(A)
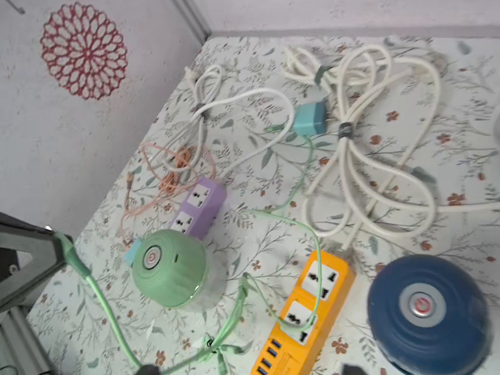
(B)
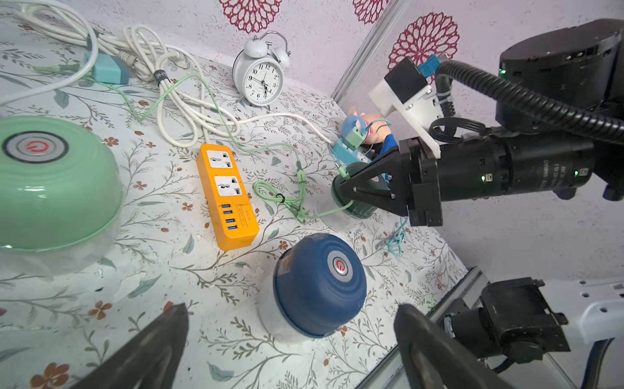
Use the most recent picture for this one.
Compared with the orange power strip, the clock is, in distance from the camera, farther.
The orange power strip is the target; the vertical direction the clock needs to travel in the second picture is down.
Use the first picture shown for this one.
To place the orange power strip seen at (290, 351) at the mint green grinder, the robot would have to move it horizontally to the left in the image.
